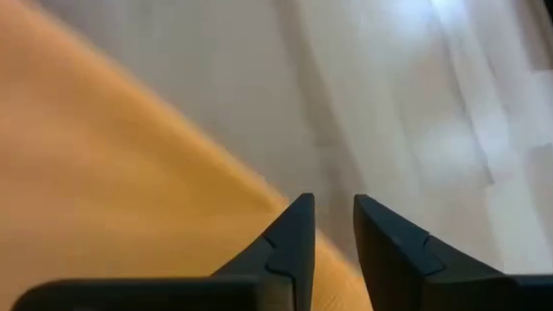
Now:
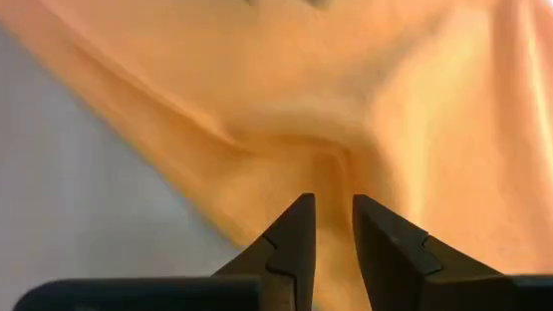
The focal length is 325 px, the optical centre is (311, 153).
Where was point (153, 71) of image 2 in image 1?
out of view
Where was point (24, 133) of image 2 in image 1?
out of view
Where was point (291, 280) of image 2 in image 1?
on the gripper
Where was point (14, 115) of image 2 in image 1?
out of view
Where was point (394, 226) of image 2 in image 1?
on the gripper
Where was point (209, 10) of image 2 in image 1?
out of view
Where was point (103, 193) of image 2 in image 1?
out of view
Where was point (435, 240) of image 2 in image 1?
on the gripper
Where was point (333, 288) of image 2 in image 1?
out of view
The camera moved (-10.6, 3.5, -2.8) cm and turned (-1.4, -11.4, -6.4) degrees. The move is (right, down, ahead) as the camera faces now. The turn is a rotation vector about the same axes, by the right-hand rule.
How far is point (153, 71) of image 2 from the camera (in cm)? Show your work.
In image 1: out of view, so can't triangulate
Depth by eye ≈ 13.8 cm
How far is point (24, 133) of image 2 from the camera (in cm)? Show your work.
In image 1: out of view, so can't triangulate
Depth by eye ≈ 12.5 cm
